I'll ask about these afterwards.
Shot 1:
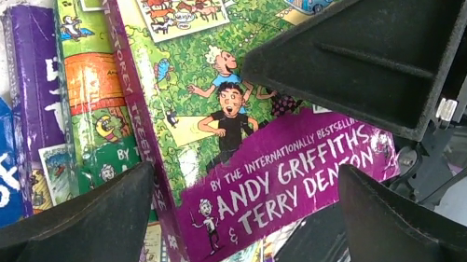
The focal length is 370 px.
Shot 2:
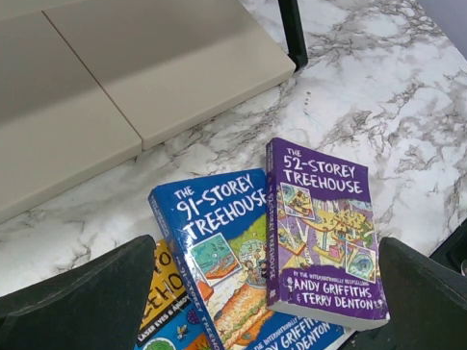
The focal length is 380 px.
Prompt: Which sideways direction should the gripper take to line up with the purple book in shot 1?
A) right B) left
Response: B) left

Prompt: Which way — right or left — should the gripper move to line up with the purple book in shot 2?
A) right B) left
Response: A) right

